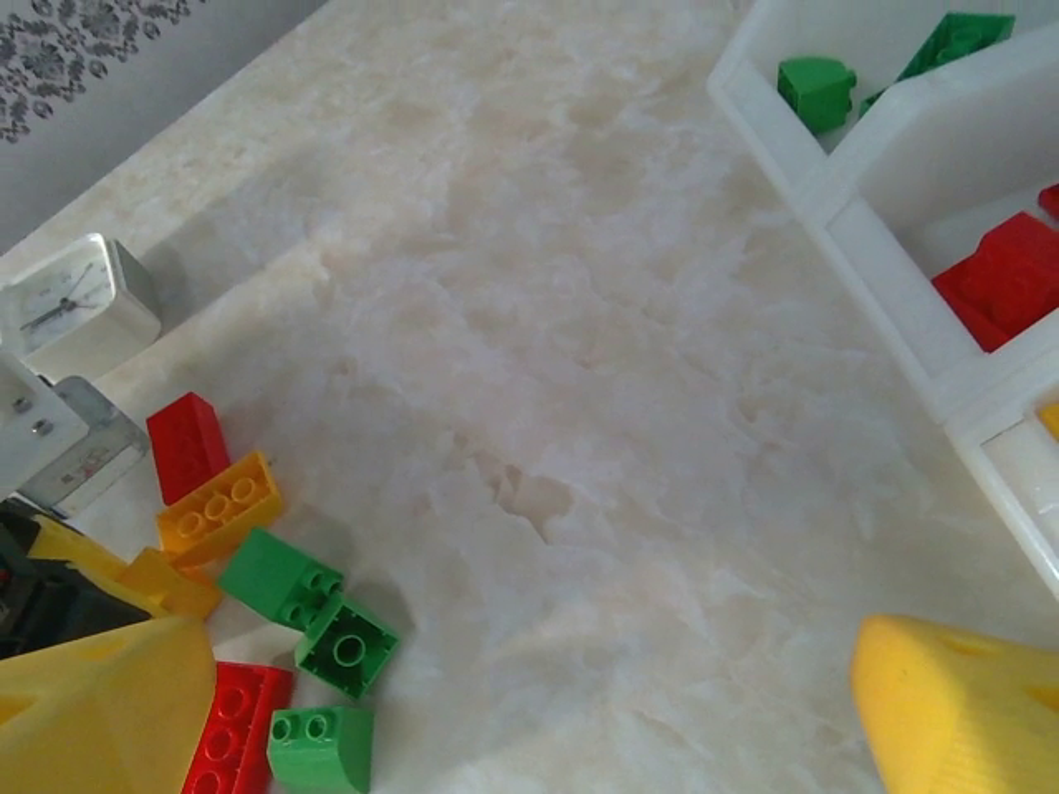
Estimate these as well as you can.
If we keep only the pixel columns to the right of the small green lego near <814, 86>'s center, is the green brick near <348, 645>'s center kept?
no

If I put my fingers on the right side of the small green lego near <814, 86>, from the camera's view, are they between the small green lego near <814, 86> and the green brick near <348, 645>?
no

